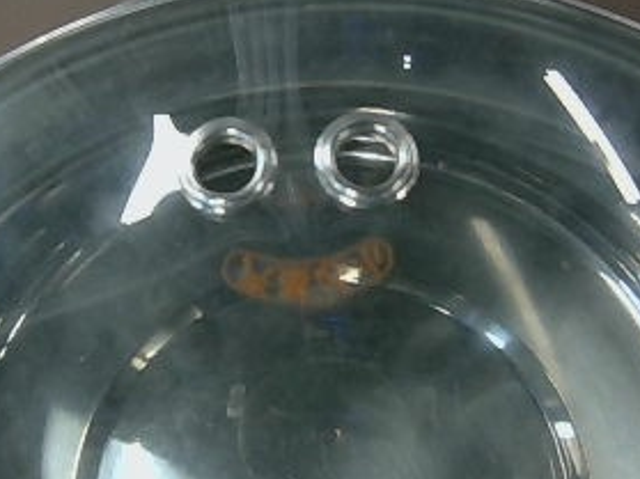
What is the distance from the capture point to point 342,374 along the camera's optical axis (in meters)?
0.262

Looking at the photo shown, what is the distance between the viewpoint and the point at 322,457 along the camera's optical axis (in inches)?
10.39

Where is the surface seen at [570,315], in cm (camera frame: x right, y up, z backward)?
(5.8, -1.8, -24.7)

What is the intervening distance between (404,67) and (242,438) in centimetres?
11.0

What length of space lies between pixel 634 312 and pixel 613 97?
0.065 metres

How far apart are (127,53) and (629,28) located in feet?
0.285

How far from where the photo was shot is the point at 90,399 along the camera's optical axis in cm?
24.7

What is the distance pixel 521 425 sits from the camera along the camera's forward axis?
26.3 centimetres

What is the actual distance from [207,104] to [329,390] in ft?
0.302

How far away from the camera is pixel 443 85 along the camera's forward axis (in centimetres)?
19.8

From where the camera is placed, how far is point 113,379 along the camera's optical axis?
24.8 centimetres

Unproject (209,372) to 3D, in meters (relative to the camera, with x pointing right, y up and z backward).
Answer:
(-0.027, -0.032, -0.256)

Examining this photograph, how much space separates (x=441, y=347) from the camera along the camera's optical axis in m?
0.261

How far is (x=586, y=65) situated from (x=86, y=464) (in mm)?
147

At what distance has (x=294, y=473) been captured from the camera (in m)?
0.264

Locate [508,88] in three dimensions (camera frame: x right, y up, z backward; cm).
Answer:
(3.4, 2.7, -19.5)

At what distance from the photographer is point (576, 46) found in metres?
0.186
